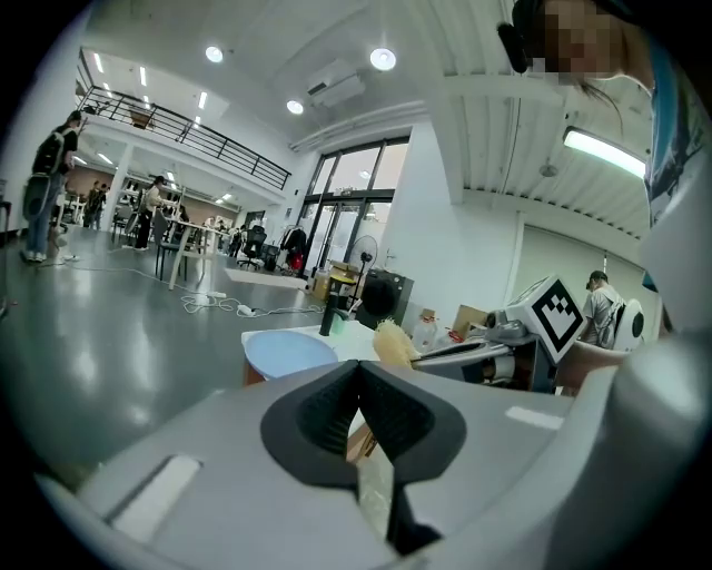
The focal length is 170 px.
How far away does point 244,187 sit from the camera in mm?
4440

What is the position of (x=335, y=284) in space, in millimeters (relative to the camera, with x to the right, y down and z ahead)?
(-386, 52, 2868)

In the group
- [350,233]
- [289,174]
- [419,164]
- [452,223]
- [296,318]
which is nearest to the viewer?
[296,318]

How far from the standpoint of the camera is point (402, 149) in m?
3.513

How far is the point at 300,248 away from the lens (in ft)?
14.752

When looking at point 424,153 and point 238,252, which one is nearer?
point 424,153

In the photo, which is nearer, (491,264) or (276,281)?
(491,264)

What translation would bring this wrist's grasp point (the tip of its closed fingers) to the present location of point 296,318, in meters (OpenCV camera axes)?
(-0.732, 0.391, 1.785)

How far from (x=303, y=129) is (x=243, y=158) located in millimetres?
2247

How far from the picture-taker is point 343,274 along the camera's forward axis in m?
3.351

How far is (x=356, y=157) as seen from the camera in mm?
4333

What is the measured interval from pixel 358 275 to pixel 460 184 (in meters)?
2.334

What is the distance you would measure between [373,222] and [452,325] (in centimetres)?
270.3

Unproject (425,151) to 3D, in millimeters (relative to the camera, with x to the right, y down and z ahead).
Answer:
(1412, -2709, 2872)

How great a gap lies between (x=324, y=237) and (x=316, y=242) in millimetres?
319

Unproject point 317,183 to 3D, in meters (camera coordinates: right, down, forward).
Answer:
(-1.367, -3.340, 5.169)

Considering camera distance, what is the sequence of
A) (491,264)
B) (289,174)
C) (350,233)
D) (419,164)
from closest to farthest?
(491,264) → (419,164) → (350,233) → (289,174)

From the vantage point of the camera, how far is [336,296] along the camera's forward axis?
0.629m

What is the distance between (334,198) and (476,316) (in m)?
4.404

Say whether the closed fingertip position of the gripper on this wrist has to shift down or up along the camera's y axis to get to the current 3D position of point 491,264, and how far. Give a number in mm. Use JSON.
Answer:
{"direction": "up", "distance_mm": 312}

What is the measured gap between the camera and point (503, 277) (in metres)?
2.047

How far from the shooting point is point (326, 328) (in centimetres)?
63.5

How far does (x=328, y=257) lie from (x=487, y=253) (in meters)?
3.525

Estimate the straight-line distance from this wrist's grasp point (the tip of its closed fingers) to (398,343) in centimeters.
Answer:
6.3

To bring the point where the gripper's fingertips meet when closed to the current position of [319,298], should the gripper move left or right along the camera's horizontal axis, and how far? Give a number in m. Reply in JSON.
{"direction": "left", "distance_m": 0.725}

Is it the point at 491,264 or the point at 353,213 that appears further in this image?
the point at 353,213

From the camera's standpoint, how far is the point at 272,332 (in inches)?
18.33
